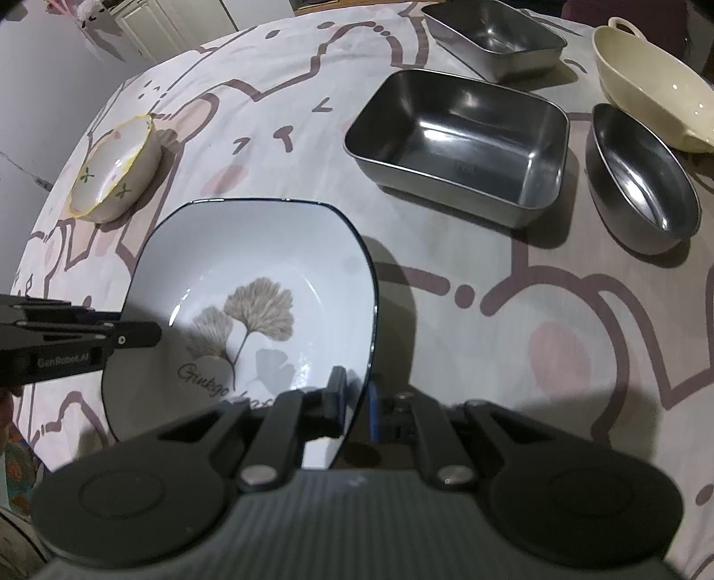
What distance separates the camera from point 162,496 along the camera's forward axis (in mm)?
43

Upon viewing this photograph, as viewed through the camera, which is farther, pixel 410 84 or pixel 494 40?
pixel 494 40

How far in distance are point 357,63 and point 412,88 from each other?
0.396 feet

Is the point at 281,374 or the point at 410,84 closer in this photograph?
the point at 281,374

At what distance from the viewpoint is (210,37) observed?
1604mm

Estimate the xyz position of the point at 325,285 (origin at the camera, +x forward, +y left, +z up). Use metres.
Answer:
(0.158, 0.015, 0.008)

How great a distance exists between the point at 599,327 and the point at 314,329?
0.164 metres

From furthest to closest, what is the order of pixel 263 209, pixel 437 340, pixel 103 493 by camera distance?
pixel 437 340 → pixel 263 209 → pixel 103 493

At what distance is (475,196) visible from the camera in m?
0.159

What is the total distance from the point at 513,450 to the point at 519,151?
218 mm

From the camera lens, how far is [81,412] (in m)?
0.216

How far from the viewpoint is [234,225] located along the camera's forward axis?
0.165m

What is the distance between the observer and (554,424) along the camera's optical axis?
0.490 feet

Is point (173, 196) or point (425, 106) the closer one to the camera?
point (425, 106)

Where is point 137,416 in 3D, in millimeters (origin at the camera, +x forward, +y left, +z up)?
(149, 124, -64)

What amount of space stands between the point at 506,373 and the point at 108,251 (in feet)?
1.184

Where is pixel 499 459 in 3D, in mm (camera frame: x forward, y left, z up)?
(60, -30, -33)

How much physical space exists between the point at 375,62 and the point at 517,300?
0.881 ft

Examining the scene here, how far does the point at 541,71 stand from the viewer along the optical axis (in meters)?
0.211

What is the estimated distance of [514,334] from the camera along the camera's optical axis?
169 mm

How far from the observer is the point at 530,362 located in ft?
0.533

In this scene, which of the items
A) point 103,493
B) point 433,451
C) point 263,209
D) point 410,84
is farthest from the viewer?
point 410,84

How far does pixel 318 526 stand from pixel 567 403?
6.46 inches
